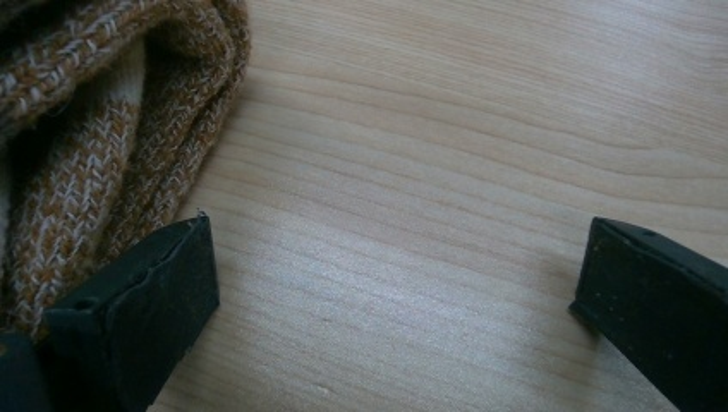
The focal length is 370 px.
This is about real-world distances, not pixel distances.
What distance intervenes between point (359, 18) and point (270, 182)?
0.080 metres

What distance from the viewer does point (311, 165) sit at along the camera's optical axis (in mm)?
114

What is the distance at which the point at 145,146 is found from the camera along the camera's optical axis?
0.094 meters

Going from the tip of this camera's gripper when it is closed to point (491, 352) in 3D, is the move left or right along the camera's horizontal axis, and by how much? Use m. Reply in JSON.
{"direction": "right", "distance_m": 0.022}

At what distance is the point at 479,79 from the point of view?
0.431 feet

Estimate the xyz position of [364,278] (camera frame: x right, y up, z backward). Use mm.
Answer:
(0, -19, -98)

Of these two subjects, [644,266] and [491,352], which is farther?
[491,352]

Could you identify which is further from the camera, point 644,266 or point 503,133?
point 503,133

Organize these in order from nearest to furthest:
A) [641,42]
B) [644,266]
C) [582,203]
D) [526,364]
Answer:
[644,266], [526,364], [582,203], [641,42]

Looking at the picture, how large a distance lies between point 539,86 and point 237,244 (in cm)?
11.3

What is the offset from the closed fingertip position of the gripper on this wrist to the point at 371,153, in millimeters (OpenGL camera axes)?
(-6, 23, -4)

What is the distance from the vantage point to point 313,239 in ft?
0.339

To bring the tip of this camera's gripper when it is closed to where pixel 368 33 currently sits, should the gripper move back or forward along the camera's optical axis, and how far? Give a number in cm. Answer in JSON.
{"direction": "forward", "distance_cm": 3.0}

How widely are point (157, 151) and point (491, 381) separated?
0.100 metres

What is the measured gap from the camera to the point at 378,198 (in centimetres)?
10.9

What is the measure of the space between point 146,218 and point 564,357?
0.108m

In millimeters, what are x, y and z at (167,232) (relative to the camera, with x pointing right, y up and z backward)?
(-38, -5, -73)

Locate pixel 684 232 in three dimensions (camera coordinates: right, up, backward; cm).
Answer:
(9.2, -0.8, -10.6)

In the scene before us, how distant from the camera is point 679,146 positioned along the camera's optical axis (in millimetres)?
119

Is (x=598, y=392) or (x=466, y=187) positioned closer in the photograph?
(x=598, y=392)

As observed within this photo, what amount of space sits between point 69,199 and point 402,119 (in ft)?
0.298

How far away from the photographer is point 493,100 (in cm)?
12.7

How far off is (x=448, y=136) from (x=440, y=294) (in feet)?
0.169

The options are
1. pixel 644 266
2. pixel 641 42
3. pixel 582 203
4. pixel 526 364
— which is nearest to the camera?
pixel 644 266

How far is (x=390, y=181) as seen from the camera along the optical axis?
0.368 feet

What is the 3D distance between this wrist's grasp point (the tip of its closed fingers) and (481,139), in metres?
0.041

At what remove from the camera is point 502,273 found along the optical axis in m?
0.099
